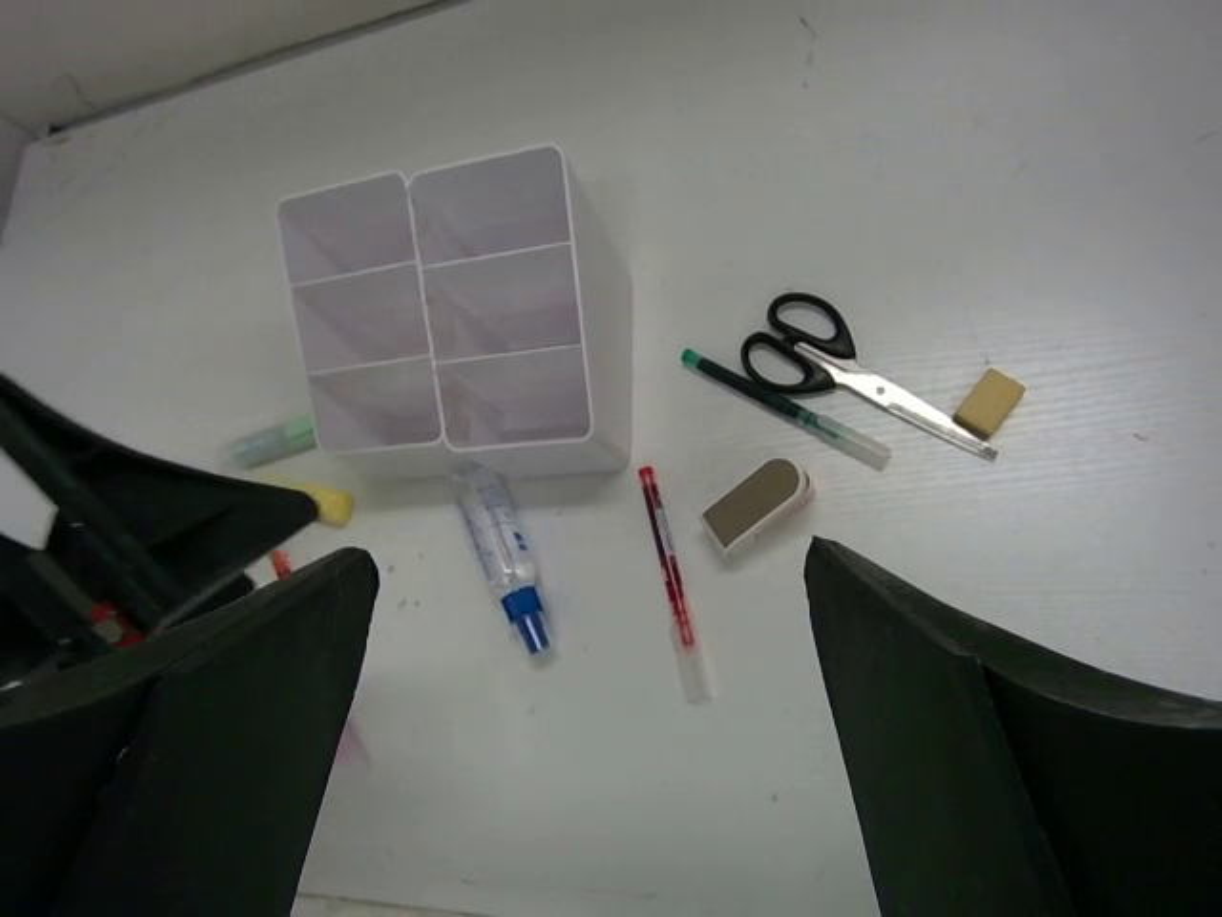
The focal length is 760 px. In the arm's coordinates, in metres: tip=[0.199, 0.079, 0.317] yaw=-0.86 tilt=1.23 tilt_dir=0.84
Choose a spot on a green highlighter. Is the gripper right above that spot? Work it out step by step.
Green highlighter: pixel (842, 438)
Spot straight below the gripper: (790, 663)
Error right in the image: about 0.041 m
Error up in the image: about 0.123 m
Image right, in the arm's axes = (cos(yaw), sin(yaw)) = (cos(-0.86), sin(-0.86)) = (0.652, -0.758)
Image up, in the arm's axes = (-sin(yaw), cos(yaw)) = (0.758, 0.652)
Move = error right * image right + error up * image up = 0.041 * (0.652, -0.758) + 0.123 * (0.758, 0.652) = (0.120, 0.049) m
New position = tip + move = (0.199, 0.079) + (0.120, 0.049) = (0.319, 0.128) m
Length of the move = sqrt(0.120^2 + 0.049^2) = 0.130 m
Lined up (within 0.02 m)? 0.130 >= 0.02, so no
